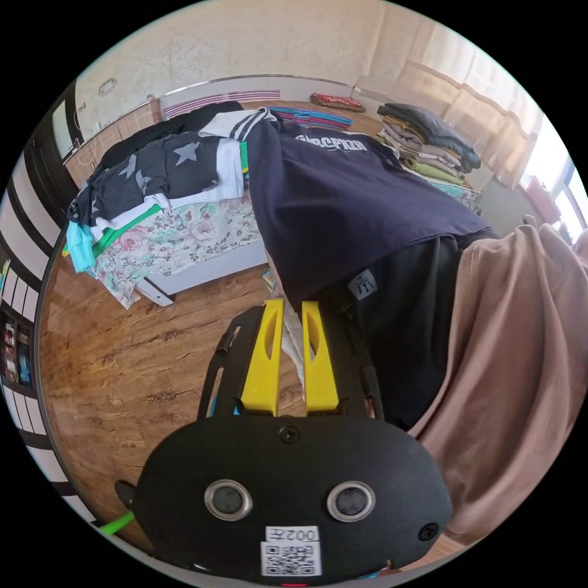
The z-distance from the camera to the surface at (168, 400) is 590 mm.
In camera coordinates, the surface at (211, 187) has a depth of 314 mm.
distance from the surface at (168, 400) to the surface at (283, 452) is roughly 917 mm
Of the surface at (174, 263) and the surface at (163, 330), the one nearer the lens is the surface at (174, 263).
The camera's distance to the surface at (157, 246) comes out to 416 mm.
